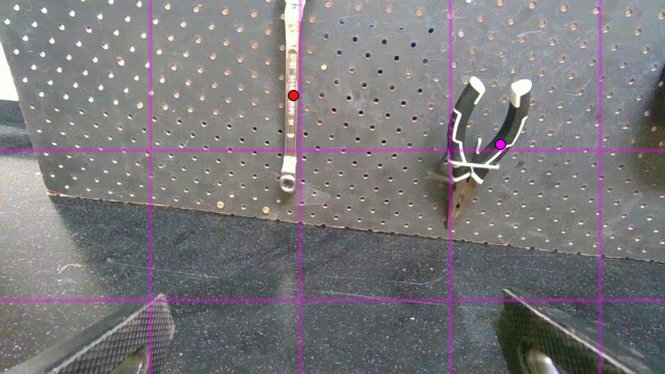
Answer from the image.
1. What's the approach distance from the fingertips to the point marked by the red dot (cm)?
Around 24.8cm forward.
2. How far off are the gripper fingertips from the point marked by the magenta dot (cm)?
Close to 24.8cm.
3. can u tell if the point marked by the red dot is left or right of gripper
For the point marked by the red dot, it's left.
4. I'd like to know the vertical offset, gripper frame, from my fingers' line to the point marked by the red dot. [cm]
Shift 1.1cm up to line up.
